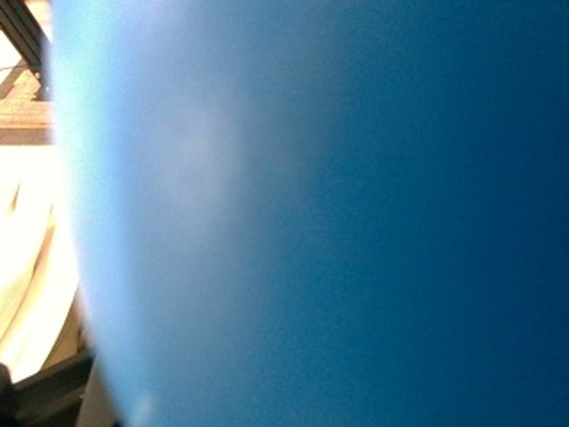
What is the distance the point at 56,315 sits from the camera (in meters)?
0.334

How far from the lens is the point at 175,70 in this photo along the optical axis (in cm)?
4.6

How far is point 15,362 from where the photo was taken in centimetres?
31.0

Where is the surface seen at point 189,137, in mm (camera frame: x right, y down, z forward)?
(-12, -9, 48)

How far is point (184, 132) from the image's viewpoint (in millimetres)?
48

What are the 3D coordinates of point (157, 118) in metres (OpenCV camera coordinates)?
(-0.016, -0.012, 0.049)

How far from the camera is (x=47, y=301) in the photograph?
332mm

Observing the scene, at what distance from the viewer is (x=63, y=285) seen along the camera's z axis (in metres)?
0.344

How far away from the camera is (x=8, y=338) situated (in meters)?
0.309

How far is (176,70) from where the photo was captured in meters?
0.046

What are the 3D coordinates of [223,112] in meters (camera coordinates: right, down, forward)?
(-0.007, -0.012, 0.046)

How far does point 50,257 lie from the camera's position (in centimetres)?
34.6
